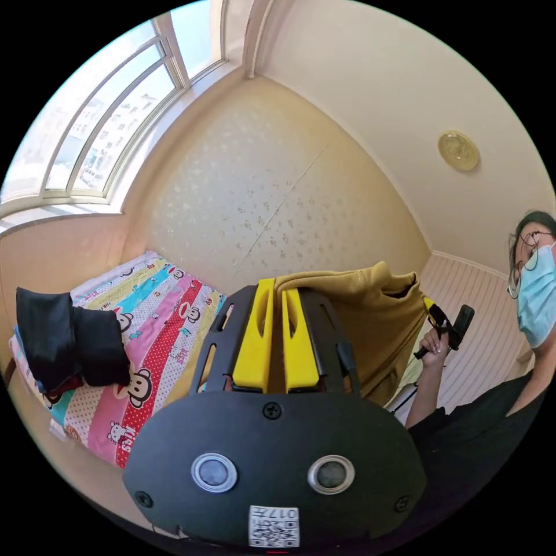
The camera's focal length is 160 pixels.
Seen from the camera, the point at <147, 344> lies at a depth of 71 centimetres.
Checking the point at <138, 334> against the point at <280, 180>, the farther from the camera turns out to be the point at <280, 180>.
The point at <420, 248> sits 203 centimetres from the camera.
The estimated depth of the point at <153, 322> from the camera is 86 centimetres.
